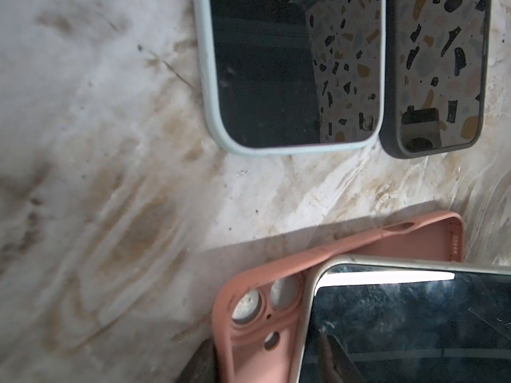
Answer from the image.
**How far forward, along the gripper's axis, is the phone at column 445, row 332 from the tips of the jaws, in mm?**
Roughly 18 mm.

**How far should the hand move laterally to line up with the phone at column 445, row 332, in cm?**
8.0 cm right, approximately.

